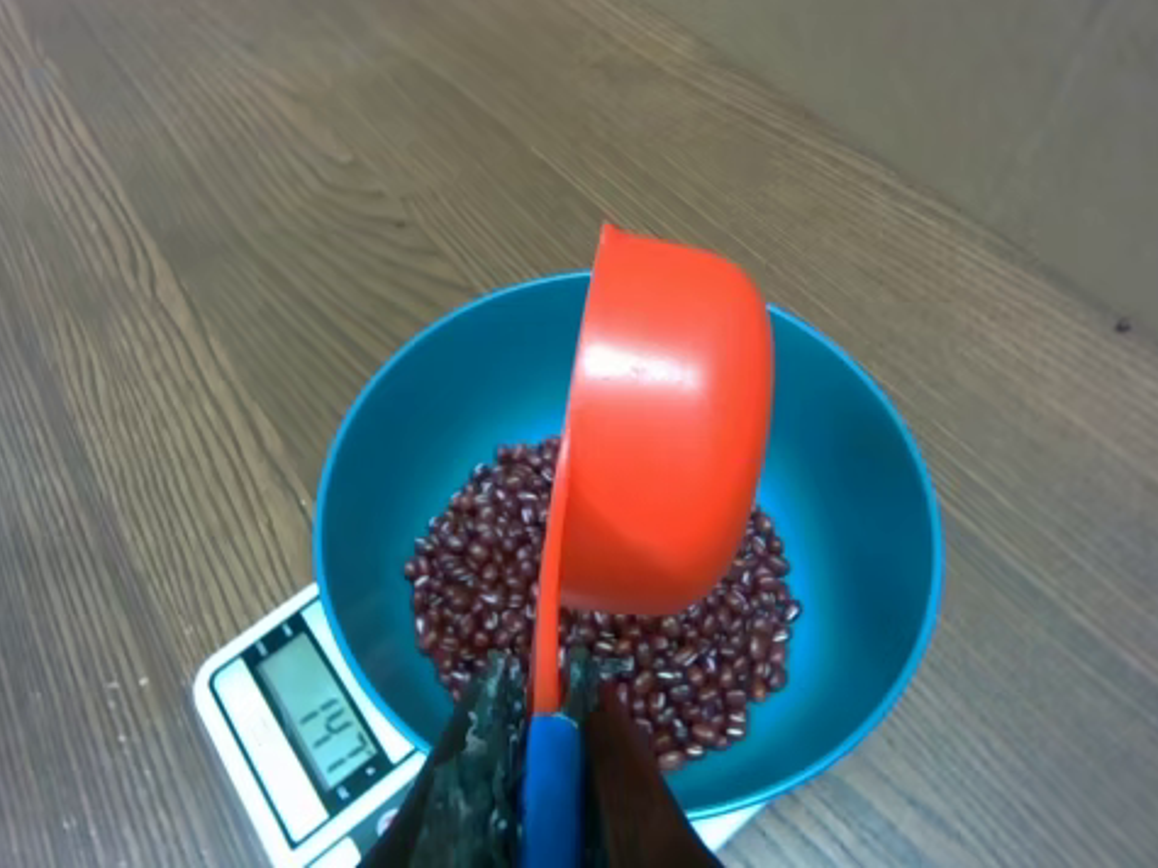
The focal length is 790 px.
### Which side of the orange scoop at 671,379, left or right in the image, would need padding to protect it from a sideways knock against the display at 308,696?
left

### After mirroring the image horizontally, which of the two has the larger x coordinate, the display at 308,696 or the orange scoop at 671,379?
the display

